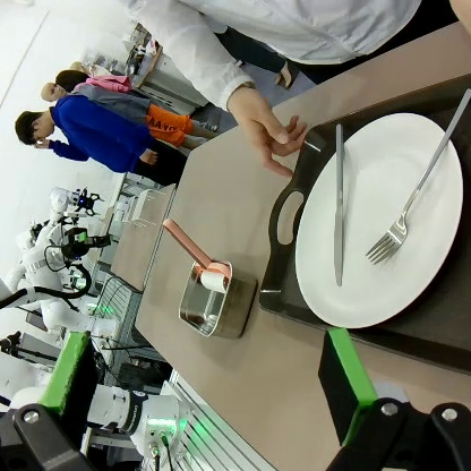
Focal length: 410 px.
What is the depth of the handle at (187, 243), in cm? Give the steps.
Physical span ≈ 10.9 cm
Edge pixels: (165, 220), (208, 265)
Apparent span = √((208 − 165)² + (265 − 220)²) = 62 px
Distance from the camera = focal length × physical span / apparent span = 410 × 10.9 / 62 = 72.1 cm
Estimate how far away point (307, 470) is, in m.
0.416
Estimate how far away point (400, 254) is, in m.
0.399
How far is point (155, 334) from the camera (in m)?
1.035
